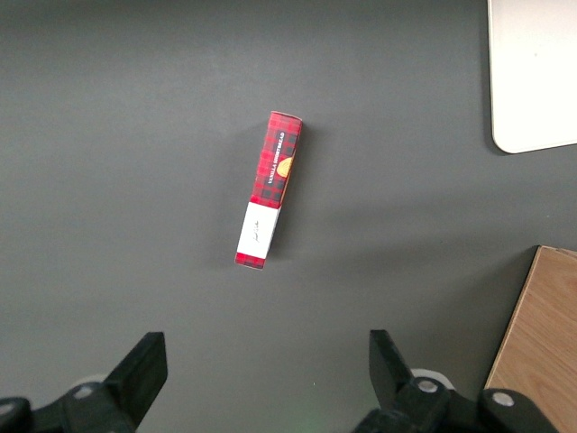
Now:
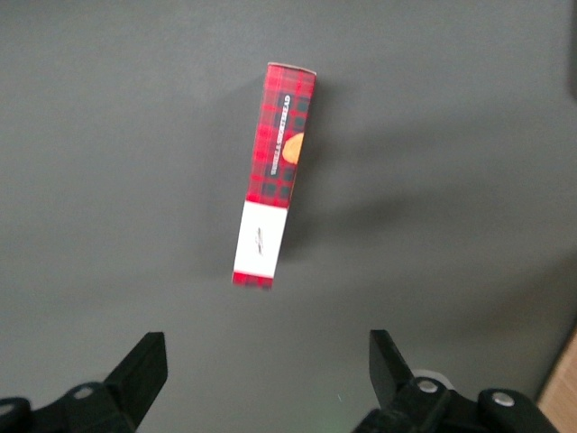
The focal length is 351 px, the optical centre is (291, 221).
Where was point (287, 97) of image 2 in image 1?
[282, 133]
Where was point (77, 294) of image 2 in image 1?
[111, 275]
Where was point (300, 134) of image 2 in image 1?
[289, 158]
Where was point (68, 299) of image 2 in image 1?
[103, 278]
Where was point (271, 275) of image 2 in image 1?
[264, 257]
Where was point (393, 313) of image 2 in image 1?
[359, 308]
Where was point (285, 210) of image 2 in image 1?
[277, 210]
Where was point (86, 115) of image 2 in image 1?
[141, 138]
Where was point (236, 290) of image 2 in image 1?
[235, 278]
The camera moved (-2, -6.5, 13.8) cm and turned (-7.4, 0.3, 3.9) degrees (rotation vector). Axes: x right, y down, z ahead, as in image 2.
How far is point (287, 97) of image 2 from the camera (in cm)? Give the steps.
Match in image 1: (282, 133)
Lens distortion: small
With the camera's turn undone = (282, 133) rotated by (7.4, -0.3, -3.9) degrees = (272, 84)
Disparity in x = 272 - 287 = -15 px
Pixels from centre = 272 - 291 = -19 px
Depth = (focal length × move right - pixels from centre × move ahead) / disparity = (351 × (-2) - (-19) × 13.8) / (-15) = (-702 - (-262.2)) / (-15) = -439.8 / (-15) = 29.3 cm
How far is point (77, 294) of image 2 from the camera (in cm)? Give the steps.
Match in image 1: (111, 275)
Lens distortion: small
With the camera's turn undone = (111, 275) rotated by (7.4, -0.3, -3.9) degrees = (114, 241)
Disparity in y = 241 - 294 = -53 px
Pixels from centre = 241 - 221 = 20 px
Depth = (focal length × move down - pixels from centre × move ahead) / disparity = (351 × (-6.5) - 20 × 13.8) / (-53) = (-2281.5 - 276) / (-53) = -2557.5 / (-53) = 48.3 cm
